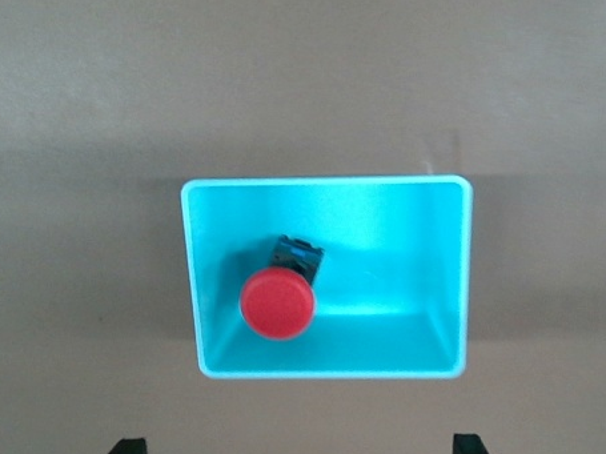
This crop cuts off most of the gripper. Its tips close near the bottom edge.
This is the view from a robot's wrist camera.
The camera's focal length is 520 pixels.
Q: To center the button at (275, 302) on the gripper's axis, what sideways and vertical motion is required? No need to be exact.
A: Go 2 centimetres left and 3 centimetres up.
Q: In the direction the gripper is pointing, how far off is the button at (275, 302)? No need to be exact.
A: Still 10 centimetres.
